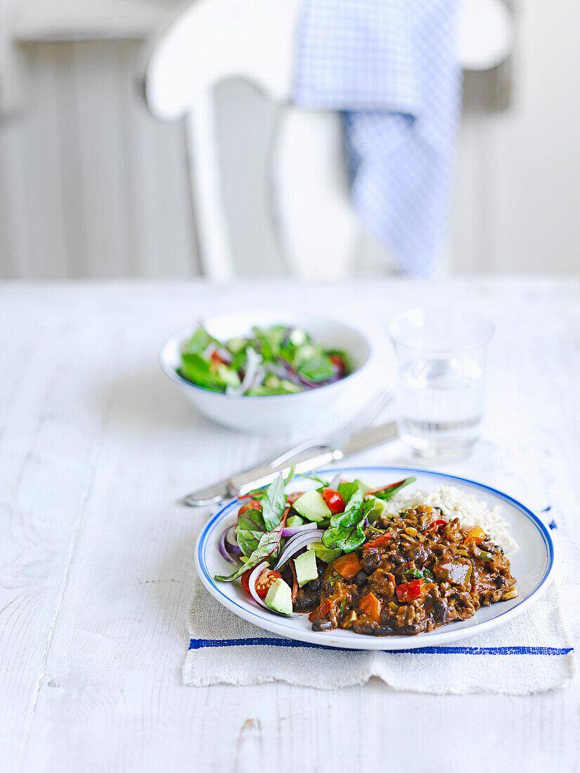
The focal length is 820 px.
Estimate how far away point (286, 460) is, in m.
0.948
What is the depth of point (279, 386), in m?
1.030
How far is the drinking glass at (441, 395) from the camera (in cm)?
93.7
